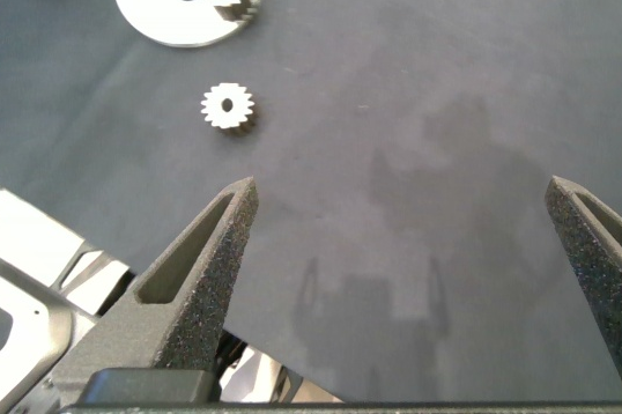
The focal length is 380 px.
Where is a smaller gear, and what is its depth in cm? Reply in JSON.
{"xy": [229, 103], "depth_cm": 33.1}
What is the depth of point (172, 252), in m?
0.09
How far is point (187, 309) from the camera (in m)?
0.08
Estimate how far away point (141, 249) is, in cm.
32.8
